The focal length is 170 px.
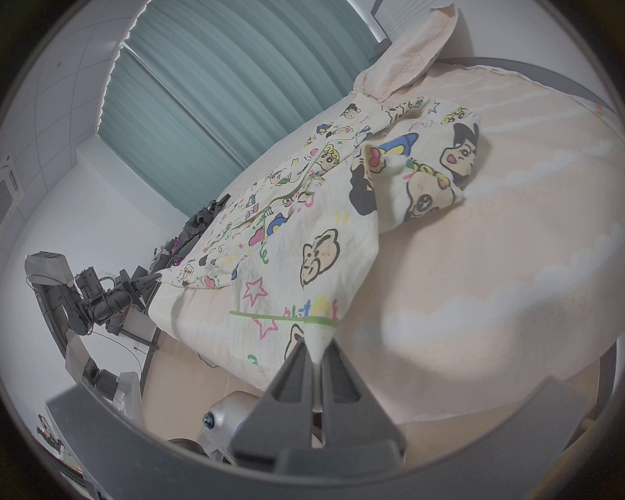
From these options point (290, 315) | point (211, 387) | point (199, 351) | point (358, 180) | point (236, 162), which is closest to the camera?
point (358, 180)

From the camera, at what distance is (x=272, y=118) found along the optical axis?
1.306 m

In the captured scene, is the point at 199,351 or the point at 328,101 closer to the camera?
the point at 199,351

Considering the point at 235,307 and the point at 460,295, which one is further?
the point at 235,307

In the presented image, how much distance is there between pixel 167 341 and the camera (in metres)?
1.494

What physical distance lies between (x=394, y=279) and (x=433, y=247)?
31 millimetres

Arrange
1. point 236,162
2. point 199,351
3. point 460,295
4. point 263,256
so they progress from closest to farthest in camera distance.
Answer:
point 460,295, point 263,256, point 199,351, point 236,162

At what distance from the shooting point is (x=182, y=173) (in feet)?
5.835

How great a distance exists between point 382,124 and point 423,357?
0.283 m

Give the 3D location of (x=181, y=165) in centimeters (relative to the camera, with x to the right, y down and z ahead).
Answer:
(-167.5, -108.8, 167.5)

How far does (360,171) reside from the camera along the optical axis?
0.299 ft

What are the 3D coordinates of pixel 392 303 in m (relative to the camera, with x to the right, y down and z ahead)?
(0.044, 0.029, 0.085)

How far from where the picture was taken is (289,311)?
0.389 feet

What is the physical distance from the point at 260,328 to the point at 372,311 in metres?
0.092

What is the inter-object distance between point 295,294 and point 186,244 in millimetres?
825

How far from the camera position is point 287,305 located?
120 mm

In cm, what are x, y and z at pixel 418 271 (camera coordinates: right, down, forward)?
(5.9, 1.2, 8.5)

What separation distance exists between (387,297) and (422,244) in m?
0.040

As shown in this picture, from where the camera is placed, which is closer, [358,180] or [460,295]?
[460,295]

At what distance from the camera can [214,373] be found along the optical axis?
0.741m

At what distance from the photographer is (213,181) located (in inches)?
72.88

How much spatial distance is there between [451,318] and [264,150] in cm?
192.3

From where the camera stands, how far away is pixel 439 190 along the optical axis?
86 mm
